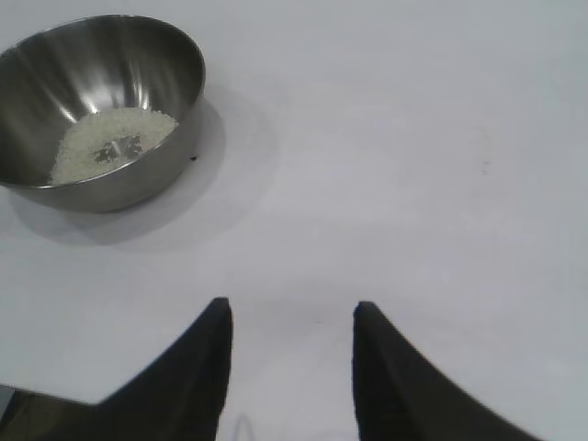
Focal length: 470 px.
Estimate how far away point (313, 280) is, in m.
0.296
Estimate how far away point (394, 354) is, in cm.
9.4
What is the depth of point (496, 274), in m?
0.291
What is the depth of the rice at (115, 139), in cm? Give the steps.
Real size ≈ 9.2 cm
Edge pixels: (56, 156), (175, 122)
Size in pixels = √((175 - 56)² + (156 - 122)²) = 124 px
Depth = focal length · real size / size in pixels = 470 · 9.2 / 124 = 34.9 cm
